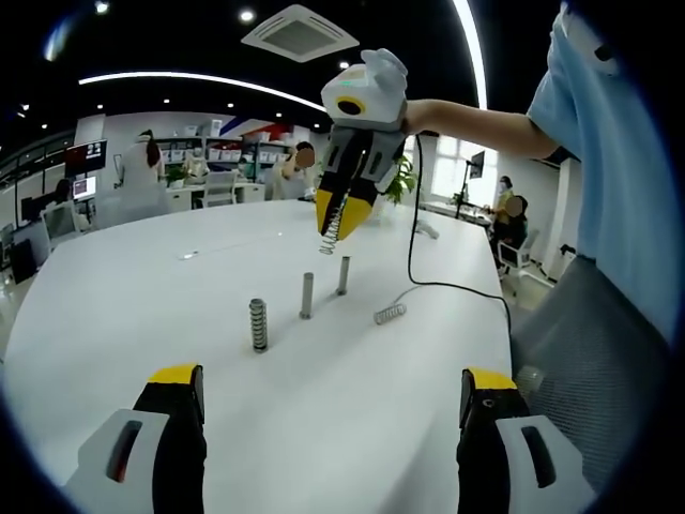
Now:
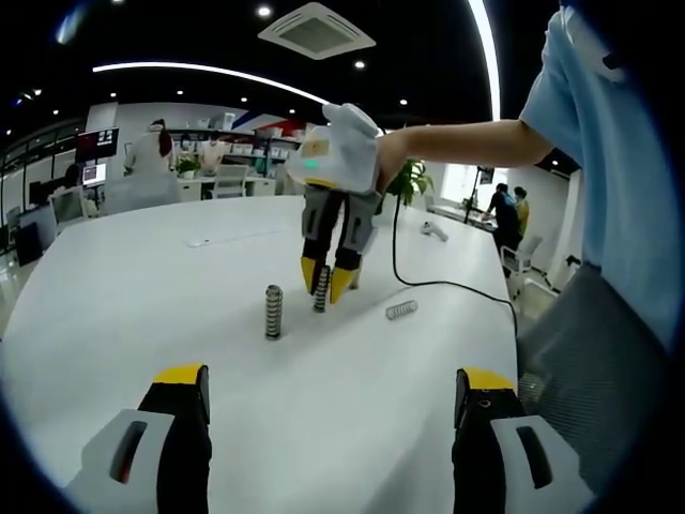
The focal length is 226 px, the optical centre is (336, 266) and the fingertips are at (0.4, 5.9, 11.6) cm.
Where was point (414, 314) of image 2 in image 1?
[403, 317]
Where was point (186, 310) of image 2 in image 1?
[177, 324]
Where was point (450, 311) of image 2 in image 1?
[441, 311]
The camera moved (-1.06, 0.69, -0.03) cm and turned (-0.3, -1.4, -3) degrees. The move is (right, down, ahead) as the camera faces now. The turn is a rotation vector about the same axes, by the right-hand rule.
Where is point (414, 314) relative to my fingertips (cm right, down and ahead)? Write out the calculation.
Match in image 1: (403, 317)
Lens distortion: small
Corrected for the turn = (403, 317) rotated by (0.3, 1.4, 3) degrees = (406, 320)
Disparity in x = 406 - 414 = -8 px, too small to triangulate
Depth ≈ 30.1 cm
Right of the camera ≈ 11.0 cm
Down from the camera ≈ 6.8 cm
Offset = (right, down, depth) - fingertips = (11.0, 6.8, 30.1) - (0.4, 5.9, 11.6) = (10.6, 0.9, 18.5) cm
Between the fingers? no
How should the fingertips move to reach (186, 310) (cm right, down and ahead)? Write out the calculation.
Match in image 1: (177, 324)
Lens distortion: too large to triangulate
Depth ≈ 22.5 cm
Right of the camera ≈ -17.9 cm
Down from the camera ≈ 5.2 cm
Offset = (right, down, depth) - fingertips = (-17.9, 5.2, 22.5) - (0.4, 5.9, 11.6) = (-18.3, -0.7, 10.9) cm
Between the fingers? no
